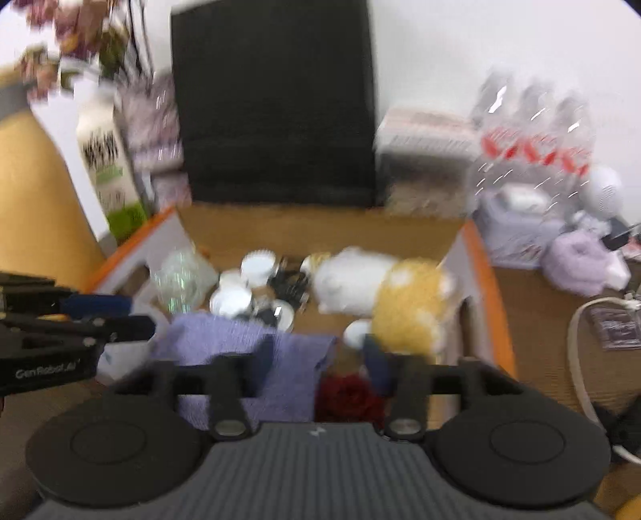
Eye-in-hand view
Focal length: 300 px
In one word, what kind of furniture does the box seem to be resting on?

Table

Is the surface at (297, 293) less than 20 cm away from where the picture was taken? True or false?

false

Going by depth from the camera, is the surface at (125, 310) the nearer one relative to the orange-rimmed cardboard box @ (477, 256)? True or false?

true

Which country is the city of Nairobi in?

Kenya

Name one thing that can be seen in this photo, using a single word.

Bottles

quick check: the milk carton @ (108, 168) or the point @ (240, 340) closer to cam?

the point @ (240, 340)

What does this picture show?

A black gripper is in front of an open box holding a purple cloth, plush-looking items and other small things, with plastic bottles, a carton and flowers around it.

